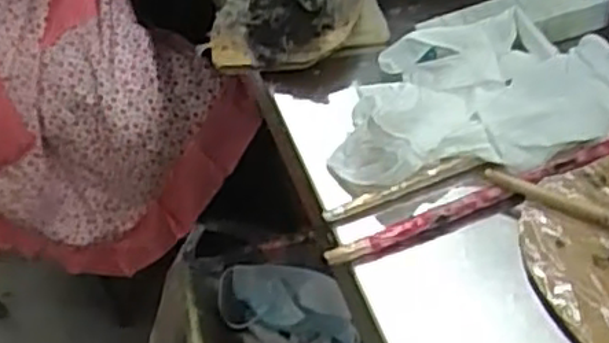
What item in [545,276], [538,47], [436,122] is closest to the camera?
[545,276]

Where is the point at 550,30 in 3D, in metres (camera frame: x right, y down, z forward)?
(0.172, -0.098, 0.585)

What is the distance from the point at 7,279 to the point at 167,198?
548 millimetres

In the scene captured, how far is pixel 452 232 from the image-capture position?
0.47 metres

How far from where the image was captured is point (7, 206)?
1.05 metres

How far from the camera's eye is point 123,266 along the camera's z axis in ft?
3.66

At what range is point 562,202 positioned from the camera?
464 millimetres

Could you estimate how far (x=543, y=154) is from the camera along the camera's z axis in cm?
49.0

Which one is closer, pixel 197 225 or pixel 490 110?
pixel 490 110

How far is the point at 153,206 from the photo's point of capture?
3.399 ft

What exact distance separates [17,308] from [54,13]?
0.65m

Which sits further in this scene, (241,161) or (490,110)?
(241,161)

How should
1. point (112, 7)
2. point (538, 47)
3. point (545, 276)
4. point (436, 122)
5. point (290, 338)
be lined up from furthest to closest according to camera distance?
point (112, 7), point (290, 338), point (538, 47), point (436, 122), point (545, 276)

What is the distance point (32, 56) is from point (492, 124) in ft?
1.97

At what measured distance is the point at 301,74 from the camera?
573 millimetres

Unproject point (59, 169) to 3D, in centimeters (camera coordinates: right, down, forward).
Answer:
(-29.5, -0.3, 102.9)

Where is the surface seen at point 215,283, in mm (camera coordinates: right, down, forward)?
(-97, 122, 932)

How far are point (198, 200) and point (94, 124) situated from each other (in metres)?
0.15

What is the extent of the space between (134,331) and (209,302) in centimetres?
47.5

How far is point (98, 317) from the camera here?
54.54 inches

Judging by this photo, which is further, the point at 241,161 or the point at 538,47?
the point at 241,161

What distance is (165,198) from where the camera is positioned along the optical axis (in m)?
1.02

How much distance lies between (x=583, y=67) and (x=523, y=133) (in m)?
0.07
